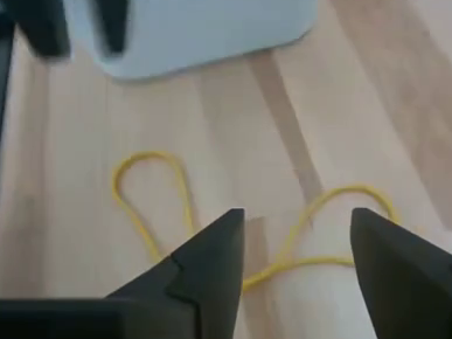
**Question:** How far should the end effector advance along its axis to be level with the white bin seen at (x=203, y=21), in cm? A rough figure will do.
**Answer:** 11

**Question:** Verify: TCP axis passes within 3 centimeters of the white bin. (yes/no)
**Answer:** No

